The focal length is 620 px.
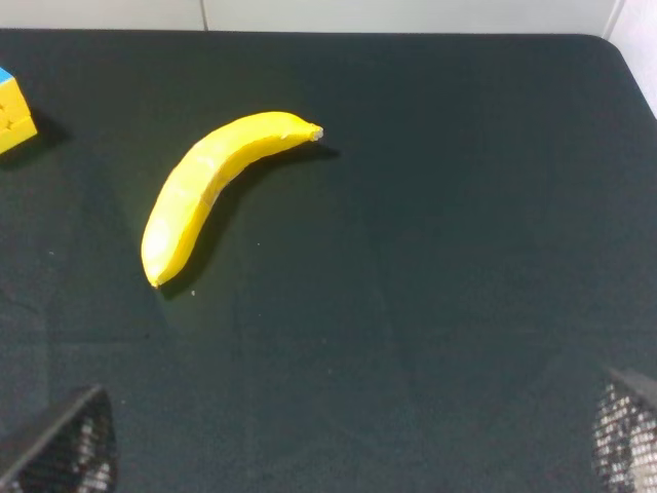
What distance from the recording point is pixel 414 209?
1.599 ft

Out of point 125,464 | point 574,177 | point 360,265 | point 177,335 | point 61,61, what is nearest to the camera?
point 125,464

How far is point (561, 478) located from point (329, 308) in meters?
0.173

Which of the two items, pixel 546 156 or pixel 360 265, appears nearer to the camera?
pixel 360 265

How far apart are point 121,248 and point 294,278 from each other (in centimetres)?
12.6

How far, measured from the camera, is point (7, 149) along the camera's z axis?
50.6 centimetres

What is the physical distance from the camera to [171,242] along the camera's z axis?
424mm

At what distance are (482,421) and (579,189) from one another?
0.752ft

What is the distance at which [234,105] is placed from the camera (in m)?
0.558

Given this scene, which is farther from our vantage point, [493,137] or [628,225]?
[493,137]

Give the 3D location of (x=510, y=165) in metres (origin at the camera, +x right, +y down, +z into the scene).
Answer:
(0.150, -0.068, 0.524)

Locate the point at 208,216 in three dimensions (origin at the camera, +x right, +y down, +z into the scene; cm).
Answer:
(-9.2, -2.3, 47.2)

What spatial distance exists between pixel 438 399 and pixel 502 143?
0.833 ft

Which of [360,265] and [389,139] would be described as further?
[389,139]

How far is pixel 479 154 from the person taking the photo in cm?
53.2

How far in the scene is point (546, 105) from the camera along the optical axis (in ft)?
1.899

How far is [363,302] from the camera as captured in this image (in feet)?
1.409

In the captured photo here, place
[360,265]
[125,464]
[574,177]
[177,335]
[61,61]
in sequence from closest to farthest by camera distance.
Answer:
1. [125,464]
2. [177,335]
3. [360,265]
4. [574,177]
5. [61,61]

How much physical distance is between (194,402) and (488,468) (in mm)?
176

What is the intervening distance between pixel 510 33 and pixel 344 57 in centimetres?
18.0

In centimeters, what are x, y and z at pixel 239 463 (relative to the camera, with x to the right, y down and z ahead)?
(-5.1, 12.2, 35.6)

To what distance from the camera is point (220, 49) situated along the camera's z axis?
24.03 inches

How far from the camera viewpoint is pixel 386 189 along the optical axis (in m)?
0.500
